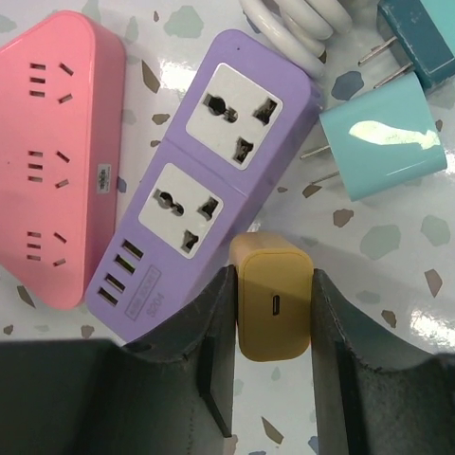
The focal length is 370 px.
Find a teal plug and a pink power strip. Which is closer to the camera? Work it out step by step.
Teal plug: at (381, 135), depth: about 15.1 cm
Pink power strip: at (46, 95), depth: about 17.9 cm
Compare the depths: 15.1 < 17.9
Answer: teal plug
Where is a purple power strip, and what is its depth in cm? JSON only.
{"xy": [145, 280], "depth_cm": 18.3}
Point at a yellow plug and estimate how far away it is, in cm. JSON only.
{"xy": [274, 269], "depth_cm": 13.1}
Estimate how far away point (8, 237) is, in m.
0.195
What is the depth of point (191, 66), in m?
0.194
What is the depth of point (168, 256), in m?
0.177
